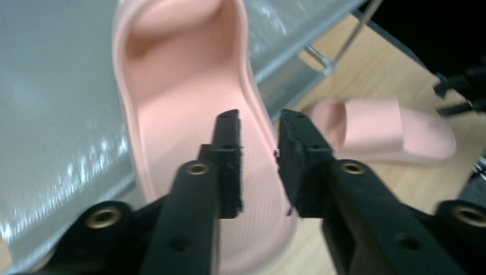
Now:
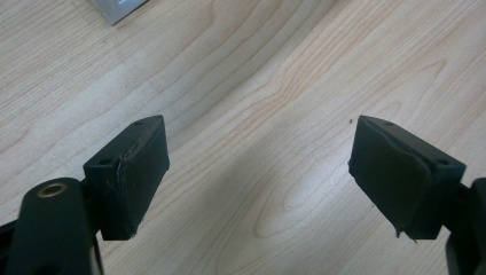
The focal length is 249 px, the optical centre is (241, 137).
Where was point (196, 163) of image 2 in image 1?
out of view
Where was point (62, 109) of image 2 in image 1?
out of view
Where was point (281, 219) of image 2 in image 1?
out of view
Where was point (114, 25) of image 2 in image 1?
out of view
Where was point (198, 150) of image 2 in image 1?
out of view
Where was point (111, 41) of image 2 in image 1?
out of view
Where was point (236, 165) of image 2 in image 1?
out of view
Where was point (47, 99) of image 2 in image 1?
out of view
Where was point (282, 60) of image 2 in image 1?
out of view
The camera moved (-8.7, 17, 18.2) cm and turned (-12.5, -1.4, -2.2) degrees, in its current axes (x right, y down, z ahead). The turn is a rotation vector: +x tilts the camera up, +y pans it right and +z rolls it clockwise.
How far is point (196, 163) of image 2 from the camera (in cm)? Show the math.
Match in image 1: out of view, so can't triangulate
Depth by eye ≈ 14.3 cm
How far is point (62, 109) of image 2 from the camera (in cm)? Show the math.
Match in image 1: out of view, so can't triangulate
Depth by eye ≈ 14.1 cm
